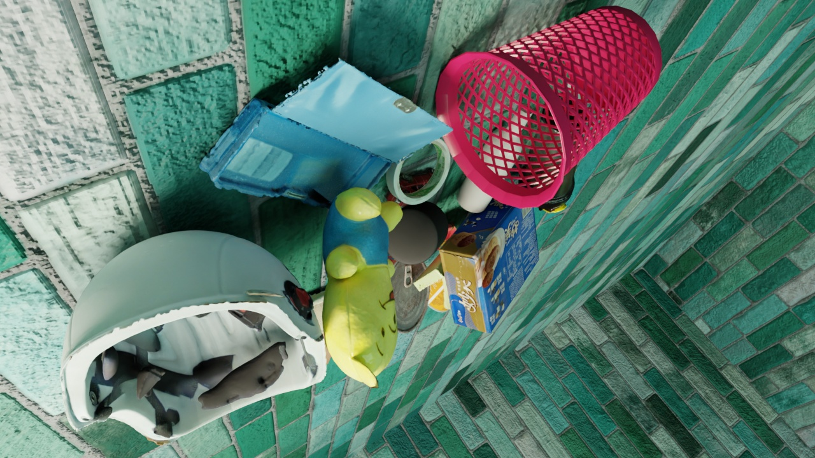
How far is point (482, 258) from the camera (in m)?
0.92
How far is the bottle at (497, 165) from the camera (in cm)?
85.8
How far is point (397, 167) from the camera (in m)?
0.73
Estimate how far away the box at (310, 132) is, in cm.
59.9
